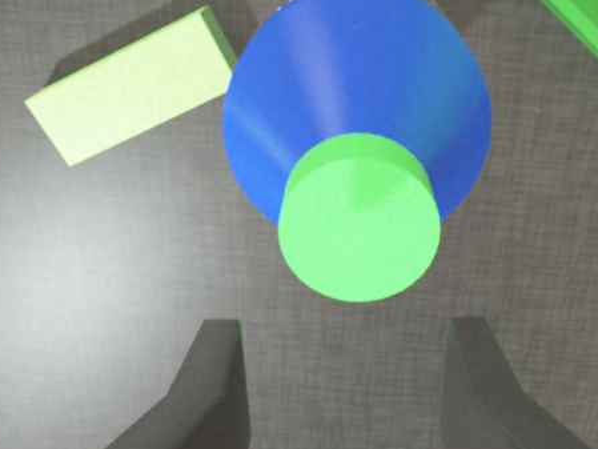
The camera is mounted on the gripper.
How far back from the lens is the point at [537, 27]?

Its depth is about 28.7 cm.

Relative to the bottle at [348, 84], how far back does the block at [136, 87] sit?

by 14.4 cm

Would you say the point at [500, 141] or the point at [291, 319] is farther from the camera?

I think the point at [291, 319].

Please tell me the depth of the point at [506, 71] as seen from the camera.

The camera is 29.6 cm from the point at [506, 71].

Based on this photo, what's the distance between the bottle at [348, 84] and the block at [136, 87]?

Close to 16.6 cm.

